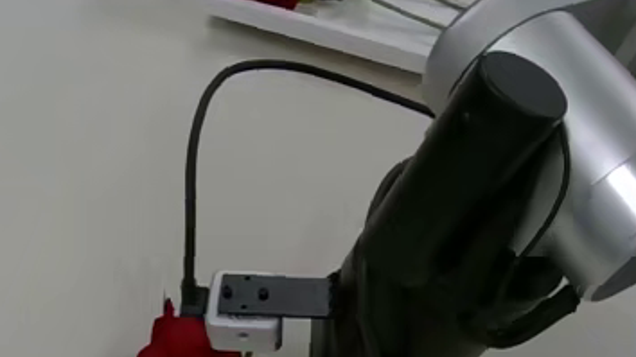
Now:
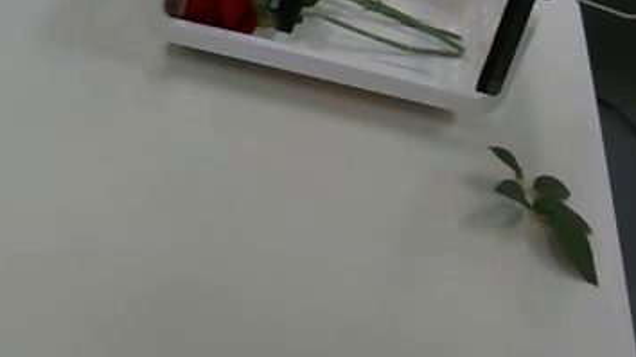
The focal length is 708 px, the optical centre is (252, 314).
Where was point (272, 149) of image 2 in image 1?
[310, 125]
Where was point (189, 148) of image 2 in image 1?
[231, 120]
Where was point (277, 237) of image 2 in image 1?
[314, 210]
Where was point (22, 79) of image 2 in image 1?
[71, 47]
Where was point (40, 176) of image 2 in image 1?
[88, 142]
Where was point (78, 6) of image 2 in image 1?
out of view
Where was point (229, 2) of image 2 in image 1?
out of view
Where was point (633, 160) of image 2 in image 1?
out of view
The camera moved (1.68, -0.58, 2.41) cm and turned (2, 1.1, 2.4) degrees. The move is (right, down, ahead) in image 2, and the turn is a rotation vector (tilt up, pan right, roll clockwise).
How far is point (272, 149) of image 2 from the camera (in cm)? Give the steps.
In image 1: (310, 125)
Lens distortion: small
Corrected for the turn = (310, 125) rotated by (-2, -1.1, -2.4) degrees = (289, 150)
Shift in x = 289 - 272 = 17 px
Pixels from centre = 289 - 252 = 37 px
Depth = (focal length * move right - pixels from centre * move ahead) / shift = (708 * 1.68 - 37 * 2.41) / 17 = (1189.44 - 89.17) / 17 = 1100.27 / 17 = 64.7 cm
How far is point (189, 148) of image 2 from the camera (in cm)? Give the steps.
In image 1: (231, 120)
Lens distortion: small
Corrected for the turn = (231, 120) rotated by (-2, -1.1, -2.4) degrees = (210, 147)
Shift in x = 210 - 189 = 21 px
Pixels from centre = 210 - 252 = -42 px
Depth = (focal length * move right - pixels from centre * move ahead) / shift = (708 * 1.68 - (-42) * 2.41) / 21 = (1189.44 - (-101.22)) / 21 = 1290.66 / 21 = 61.5 cm
